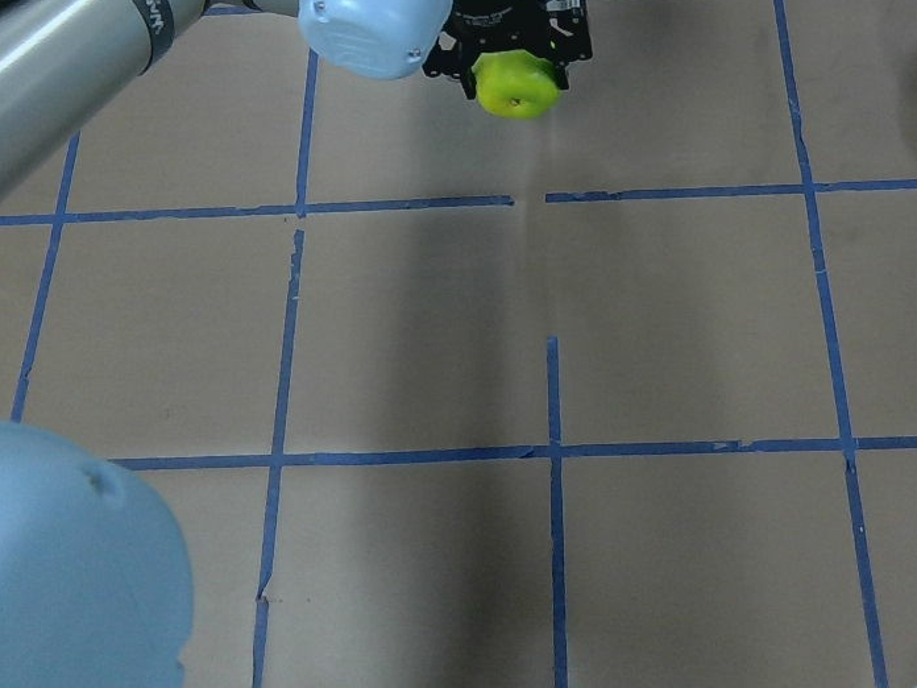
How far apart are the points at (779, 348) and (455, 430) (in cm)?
29.3
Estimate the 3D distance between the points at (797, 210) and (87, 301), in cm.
67.3
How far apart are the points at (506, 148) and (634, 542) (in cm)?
38.3
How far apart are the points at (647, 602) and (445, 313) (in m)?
0.297
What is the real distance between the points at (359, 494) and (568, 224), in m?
0.304
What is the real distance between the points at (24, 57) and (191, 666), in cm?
54.3
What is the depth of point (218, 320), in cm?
85.5
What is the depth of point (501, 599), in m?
0.740
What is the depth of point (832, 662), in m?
0.706
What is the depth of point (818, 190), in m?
0.870
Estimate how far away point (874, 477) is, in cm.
76.5
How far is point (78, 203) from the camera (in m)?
0.910
